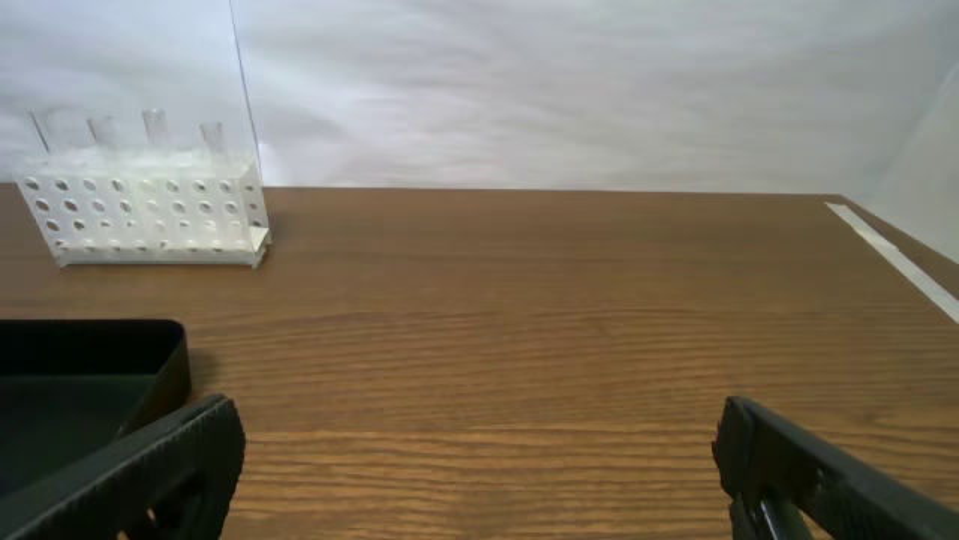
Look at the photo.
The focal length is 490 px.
(1) The rack at pixel column 146, row 215, left or right of the fingertips, and how much?
Solution: Looks like 31.0 cm to the left.
(2) If the gripper moves 9 cm in the direction it points, is it still short of the black tray at pixel column 75, row 393, or not? True or false?
Solution: True.
(3) 60 cm forward along the gripper axis — would that still leave it short of the rack at pixel column 146, row 215? True or false?
Solution: False.
(4) State whether the black tray at pixel column 75, row 393 appears left or right of the gripper.
Solution: Pretty sure it's left.
